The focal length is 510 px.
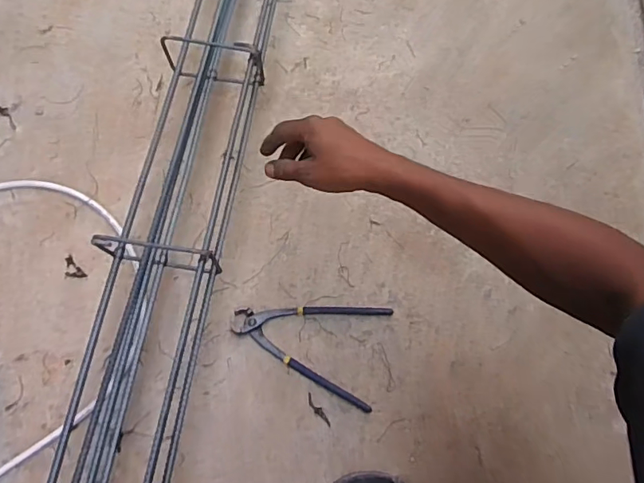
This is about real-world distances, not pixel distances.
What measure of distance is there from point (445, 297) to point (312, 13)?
1.864 ft

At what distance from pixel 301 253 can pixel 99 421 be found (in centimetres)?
33.0

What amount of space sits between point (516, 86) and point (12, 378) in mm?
891

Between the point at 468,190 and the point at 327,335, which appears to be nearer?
the point at 468,190

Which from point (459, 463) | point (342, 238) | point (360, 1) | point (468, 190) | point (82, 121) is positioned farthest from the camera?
point (360, 1)

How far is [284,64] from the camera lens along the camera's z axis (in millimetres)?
873

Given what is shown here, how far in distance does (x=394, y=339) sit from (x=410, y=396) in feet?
0.253

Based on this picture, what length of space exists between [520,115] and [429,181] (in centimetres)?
49.4

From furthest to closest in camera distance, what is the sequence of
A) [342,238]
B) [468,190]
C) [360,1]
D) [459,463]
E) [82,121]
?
[360,1] → [82,121] → [342,238] → [459,463] → [468,190]

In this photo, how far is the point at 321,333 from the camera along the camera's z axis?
694 millimetres

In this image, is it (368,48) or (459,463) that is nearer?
(459,463)

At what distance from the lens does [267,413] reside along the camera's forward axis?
0.650 meters

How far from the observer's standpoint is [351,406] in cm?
65.2

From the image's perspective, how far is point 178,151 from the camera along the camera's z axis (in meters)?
0.713

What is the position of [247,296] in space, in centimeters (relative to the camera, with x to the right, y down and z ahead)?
(-10.3, 7.7, 70.8)

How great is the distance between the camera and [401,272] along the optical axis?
0.732 metres

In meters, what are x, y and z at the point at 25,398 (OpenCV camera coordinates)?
(-0.381, 0.202, 0.660)

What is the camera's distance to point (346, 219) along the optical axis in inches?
30.05

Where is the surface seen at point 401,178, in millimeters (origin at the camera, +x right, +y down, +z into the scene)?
(72, -58, 459)

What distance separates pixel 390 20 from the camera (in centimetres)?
92.0

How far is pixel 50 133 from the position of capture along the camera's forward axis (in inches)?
32.14

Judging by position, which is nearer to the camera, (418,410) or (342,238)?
(418,410)

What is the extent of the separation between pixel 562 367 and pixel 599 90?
50.3 centimetres
